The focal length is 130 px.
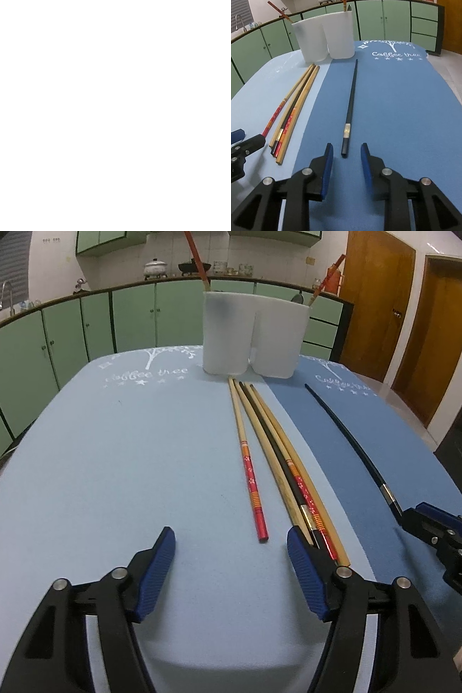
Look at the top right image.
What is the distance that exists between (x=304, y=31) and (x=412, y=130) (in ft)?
1.010

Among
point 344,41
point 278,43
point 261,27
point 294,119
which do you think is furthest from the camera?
point 278,43

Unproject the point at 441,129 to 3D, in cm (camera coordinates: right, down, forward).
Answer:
(12.2, 1.8, 13.5)

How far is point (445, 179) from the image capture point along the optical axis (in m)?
0.094

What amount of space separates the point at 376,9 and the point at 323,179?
6.195 ft

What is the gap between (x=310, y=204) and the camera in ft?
0.333

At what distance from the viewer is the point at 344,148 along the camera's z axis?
0.136 metres

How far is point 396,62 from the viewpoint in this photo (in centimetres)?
26.2

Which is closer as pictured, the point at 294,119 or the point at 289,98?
the point at 294,119

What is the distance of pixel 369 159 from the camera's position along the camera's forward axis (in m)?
0.094

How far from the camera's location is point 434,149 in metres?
0.121

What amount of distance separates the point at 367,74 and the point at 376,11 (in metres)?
1.682

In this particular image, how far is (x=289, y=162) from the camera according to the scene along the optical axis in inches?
5.38

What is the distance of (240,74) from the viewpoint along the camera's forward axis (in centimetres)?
103.5

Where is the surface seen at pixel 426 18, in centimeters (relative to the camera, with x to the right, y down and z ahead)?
(100.7, -123.3, 106.2)

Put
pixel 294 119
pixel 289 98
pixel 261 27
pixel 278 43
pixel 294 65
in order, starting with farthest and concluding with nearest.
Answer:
1. pixel 278 43
2. pixel 261 27
3. pixel 294 65
4. pixel 289 98
5. pixel 294 119

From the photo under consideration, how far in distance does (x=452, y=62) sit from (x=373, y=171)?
202.3 cm

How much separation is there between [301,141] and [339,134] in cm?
5.0

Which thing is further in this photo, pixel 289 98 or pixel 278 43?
pixel 278 43

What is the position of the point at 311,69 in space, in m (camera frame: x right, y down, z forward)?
(-0.083, -0.109, 0.291)

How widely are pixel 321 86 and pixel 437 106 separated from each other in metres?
0.202

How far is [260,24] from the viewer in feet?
4.515

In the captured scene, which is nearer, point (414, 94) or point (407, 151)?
point (407, 151)
